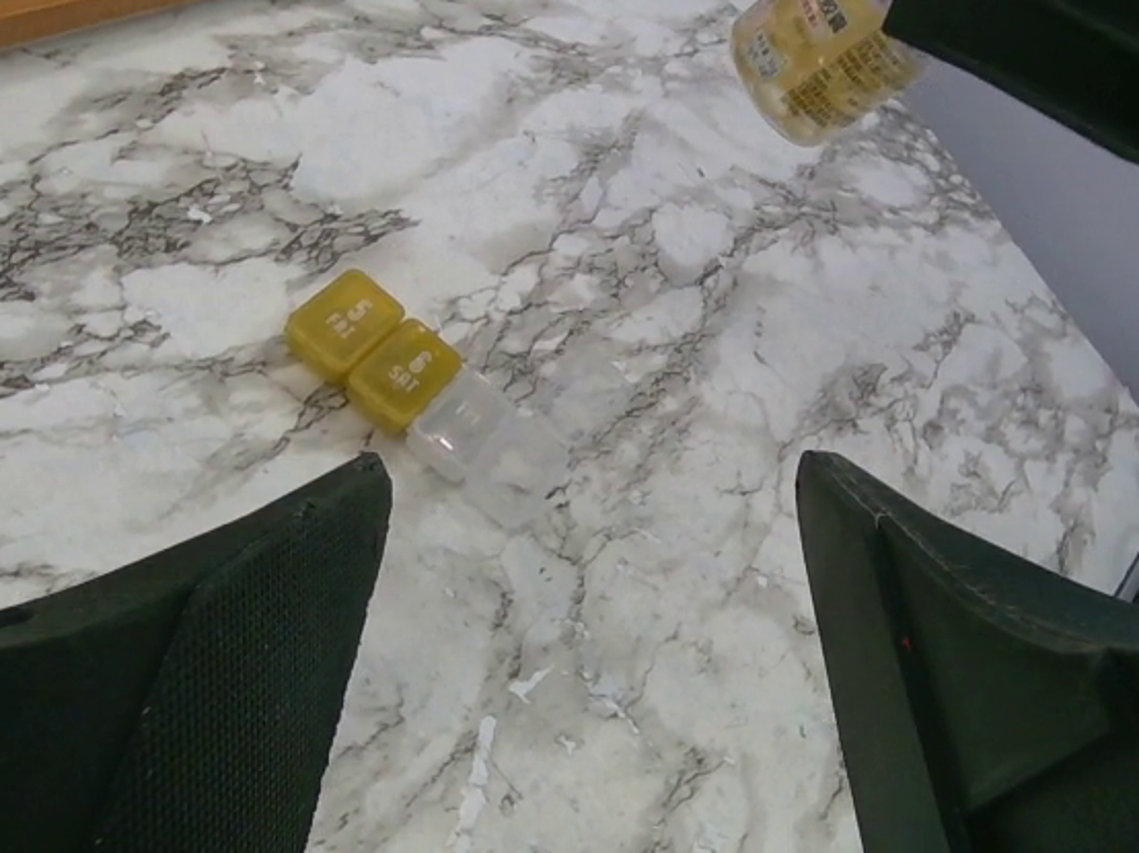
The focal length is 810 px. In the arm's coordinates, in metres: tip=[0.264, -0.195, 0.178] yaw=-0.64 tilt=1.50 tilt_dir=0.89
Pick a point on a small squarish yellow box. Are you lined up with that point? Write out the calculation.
Small squarish yellow box: at (377, 352)
Going straight down, the gripper lands at: (358, 676)
Offset right in the picture ≈ -0.020 m, after correcting for the viewing angle (in raw pixels, the point is right of the landing spot)
Offset up in the picture ≈ 0.109 m
Picture right, in the arm's axes = (cos(yaw), sin(yaw)) = (cos(-0.64), sin(-0.64)) = (0.802, -0.597)
Picture up, in the arm's axes = (-sin(yaw), cos(yaw)) = (0.597, 0.802)
Move = offset right · picture right + offset up · picture up = -0.020 · (0.802, -0.597) + 0.109 · (0.597, 0.802) = (0.049, 0.099) m
New position = tip + move = (0.264, -0.195) + (0.049, 0.099) = (0.313, -0.096) m
Length of the move = √(0.049² + 0.099²) = 0.110 m
Lined up (within 0.02 m)? 0.110 ≥ 0.02, so no
